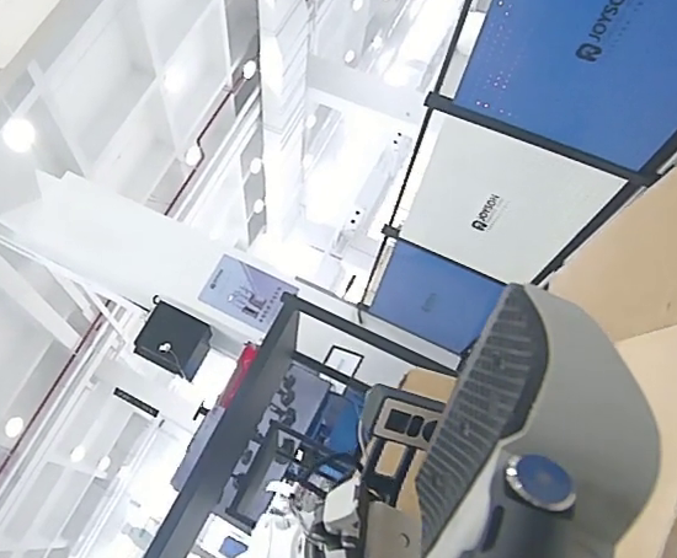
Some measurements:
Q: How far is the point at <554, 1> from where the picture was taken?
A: The estimated depth of the point at <554, 1> from the camera is 246 cm.
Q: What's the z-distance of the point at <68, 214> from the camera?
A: From the lens, the point at <68, 214> is about 448 cm away.
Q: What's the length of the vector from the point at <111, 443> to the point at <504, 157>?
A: The point at <504, 157> lies at a distance from the point at <111, 443> of about 512 cm.
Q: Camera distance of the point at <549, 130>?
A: In this image, the depth of the point at <549, 130> is roughly 298 cm.
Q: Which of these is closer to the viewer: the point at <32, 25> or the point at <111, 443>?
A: Of the point at <32, 25> and the point at <111, 443>, the one in front from the camera's view is the point at <32, 25>.
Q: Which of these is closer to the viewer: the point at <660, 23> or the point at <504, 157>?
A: The point at <660, 23> and the point at <504, 157> differ in depth, and the closer of them is the point at <660, 23>.
